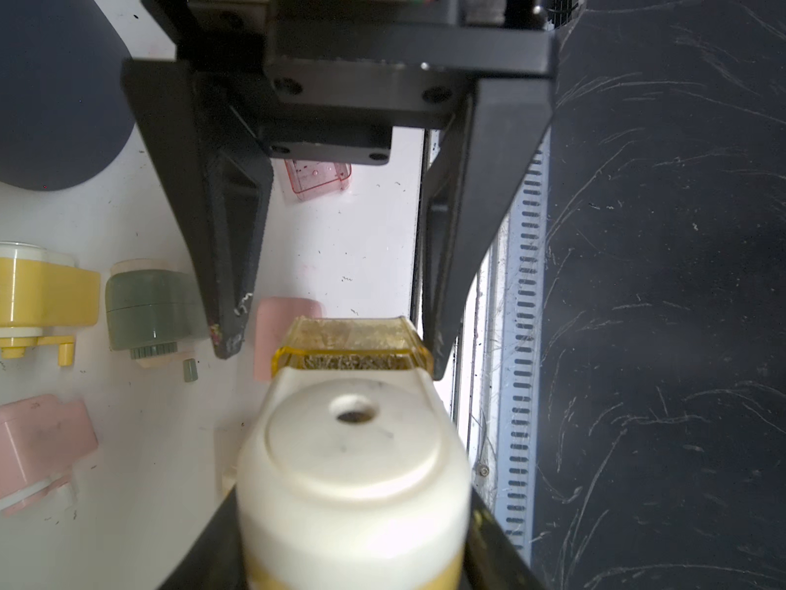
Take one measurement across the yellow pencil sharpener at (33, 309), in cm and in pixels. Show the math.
True size ≈ 7.7 cm
Endpoints: (29, 346), (41, 247)
Apparent size = √((41 − 29)² + (346 − 247)²) = 100 px
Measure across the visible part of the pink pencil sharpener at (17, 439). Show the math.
True size ≈ 7.6 cm
Endpoints: (5, 404), (39, 499)
Apparent size = √((39 − 5)² + (499 − 404)²) = 101 px
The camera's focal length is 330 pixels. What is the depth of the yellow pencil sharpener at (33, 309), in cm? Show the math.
Distance = focal length × true size ÷ apparent size = 330 × 7.7 ÷ 100 = 25.4 cm
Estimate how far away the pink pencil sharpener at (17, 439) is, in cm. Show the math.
Distance = focal length × true size ÷ apparent size = 330 × 7.6 ÷ 101 = 24.8 cm
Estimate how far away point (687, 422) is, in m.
0.327
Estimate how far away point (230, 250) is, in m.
0.108
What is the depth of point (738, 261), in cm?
34.0
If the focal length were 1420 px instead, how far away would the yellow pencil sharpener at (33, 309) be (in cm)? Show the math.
Distance = focal length × true size ÷ apparent size = 1420 × 7.7 ÷ 100 = 109.3 cm
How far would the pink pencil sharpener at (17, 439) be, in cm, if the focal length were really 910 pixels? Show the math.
Distance = focal length × true size ÷ apparent size = 910 × 7.6 ÷ 101 = 68.5 cm
